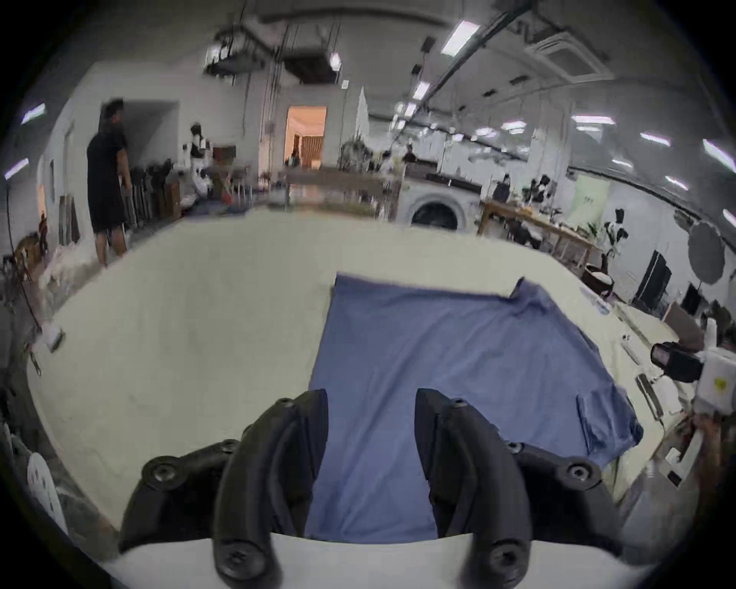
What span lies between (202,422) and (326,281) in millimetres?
361

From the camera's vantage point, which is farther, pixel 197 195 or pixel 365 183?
pixel 197 195

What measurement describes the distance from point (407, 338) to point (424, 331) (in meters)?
0.04

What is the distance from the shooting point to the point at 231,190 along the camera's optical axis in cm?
344.4

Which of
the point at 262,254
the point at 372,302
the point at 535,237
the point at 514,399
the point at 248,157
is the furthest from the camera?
the point at 248,157

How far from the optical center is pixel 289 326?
34.6cm

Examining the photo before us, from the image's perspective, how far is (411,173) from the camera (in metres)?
1.29

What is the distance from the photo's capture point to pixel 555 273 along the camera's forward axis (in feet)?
2.60

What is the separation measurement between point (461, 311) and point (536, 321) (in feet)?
0.74

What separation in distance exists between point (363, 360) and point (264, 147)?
6.51 meters

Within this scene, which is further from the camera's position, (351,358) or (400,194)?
(400,194)

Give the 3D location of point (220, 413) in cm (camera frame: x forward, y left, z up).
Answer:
(20.1, 18.1, -14.5)

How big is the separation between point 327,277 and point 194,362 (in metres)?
0.33

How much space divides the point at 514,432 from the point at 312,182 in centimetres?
168.3

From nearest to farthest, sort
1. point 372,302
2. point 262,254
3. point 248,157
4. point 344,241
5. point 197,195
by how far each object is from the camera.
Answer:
point 372,302 < point 262,254 < point 344,241 < point 197,195 < point 248,157

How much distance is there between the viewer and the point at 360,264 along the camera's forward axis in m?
0.57

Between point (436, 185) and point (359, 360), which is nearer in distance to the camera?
point (359, 360)

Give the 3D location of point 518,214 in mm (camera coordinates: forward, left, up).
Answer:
(1392, -1187, 641)

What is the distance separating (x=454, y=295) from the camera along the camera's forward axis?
484 mm

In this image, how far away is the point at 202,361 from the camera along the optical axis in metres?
0.25

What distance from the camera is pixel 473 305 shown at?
470 mm

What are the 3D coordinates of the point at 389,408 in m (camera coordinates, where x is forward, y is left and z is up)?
(0.255, -0.027, -0.145)

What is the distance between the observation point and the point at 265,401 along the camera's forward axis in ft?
0.76
